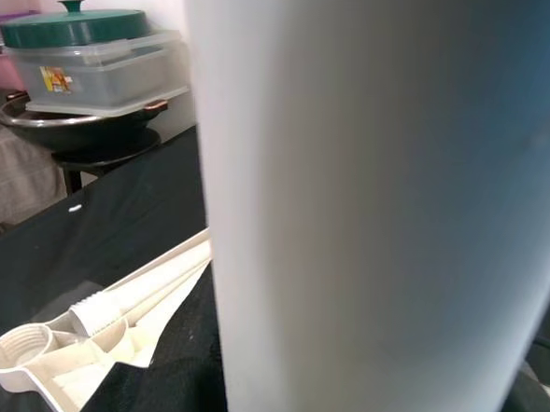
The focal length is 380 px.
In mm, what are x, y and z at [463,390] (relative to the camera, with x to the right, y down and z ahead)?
(32, 31, 64)

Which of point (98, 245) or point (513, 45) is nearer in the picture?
point (513, 45)

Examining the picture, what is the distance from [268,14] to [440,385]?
0.207ft

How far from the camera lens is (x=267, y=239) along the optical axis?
0.059 meters

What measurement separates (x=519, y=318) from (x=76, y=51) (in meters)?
0.684

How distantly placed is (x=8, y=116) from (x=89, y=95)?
144 millimetres

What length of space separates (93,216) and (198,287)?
1.979 feet

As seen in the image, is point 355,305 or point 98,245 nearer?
point 355,305

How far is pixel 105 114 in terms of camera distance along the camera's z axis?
2.073 ft

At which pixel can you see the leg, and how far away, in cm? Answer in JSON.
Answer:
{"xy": [377, 201], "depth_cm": 5.2}

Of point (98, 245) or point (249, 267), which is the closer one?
point (249, 267)

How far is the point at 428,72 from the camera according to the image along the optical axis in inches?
1.78

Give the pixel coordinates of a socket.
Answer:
(22,354)

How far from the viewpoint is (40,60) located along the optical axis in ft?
2.063

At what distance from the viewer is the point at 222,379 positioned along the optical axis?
0.070m

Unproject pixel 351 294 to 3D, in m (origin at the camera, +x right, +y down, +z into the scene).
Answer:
(0.011, 0.013, 0.057)

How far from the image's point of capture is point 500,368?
64mm

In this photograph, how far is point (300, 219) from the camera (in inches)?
2.19

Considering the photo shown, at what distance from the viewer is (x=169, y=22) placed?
737 millimetres
